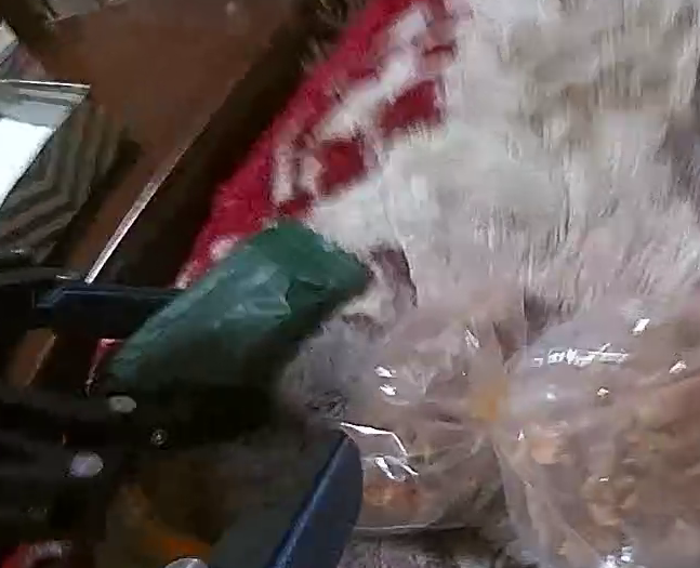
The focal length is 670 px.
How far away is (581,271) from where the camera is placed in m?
0.178

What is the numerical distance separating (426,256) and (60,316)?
0.416 feet

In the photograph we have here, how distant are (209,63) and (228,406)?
0.192m

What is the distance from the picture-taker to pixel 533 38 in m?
0.233

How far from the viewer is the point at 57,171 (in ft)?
0.924

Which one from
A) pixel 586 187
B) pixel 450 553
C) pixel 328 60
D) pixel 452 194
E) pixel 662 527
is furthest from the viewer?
pixel 328 60

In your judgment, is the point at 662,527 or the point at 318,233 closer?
the point at 662,527

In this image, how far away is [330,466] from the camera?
10.4 centimetres

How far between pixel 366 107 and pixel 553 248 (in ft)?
0.341

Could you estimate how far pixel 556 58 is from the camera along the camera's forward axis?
222mm

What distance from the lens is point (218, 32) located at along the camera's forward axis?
32.7cm

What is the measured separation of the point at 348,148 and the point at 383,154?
0.055 ft

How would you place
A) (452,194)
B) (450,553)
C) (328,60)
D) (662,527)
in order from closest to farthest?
(662,527), (450,553), (452,194), (328,60)

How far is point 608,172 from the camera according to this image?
0.189 meters

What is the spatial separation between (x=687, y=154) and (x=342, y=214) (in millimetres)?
116

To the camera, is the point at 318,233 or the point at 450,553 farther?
the point at 318,233

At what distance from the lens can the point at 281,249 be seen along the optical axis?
216 millimetres

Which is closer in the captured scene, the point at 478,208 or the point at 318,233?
the point at 478,208

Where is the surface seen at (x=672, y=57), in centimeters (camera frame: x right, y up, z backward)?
(10.8, 8.0, -20.2)

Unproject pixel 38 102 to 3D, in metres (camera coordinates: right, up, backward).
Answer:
(-0.187, 0.100, -0.348)

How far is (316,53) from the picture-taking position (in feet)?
1.029

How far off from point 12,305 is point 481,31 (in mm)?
200

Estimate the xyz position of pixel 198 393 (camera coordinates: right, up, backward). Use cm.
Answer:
(-4.4, -3.0, -18.5)
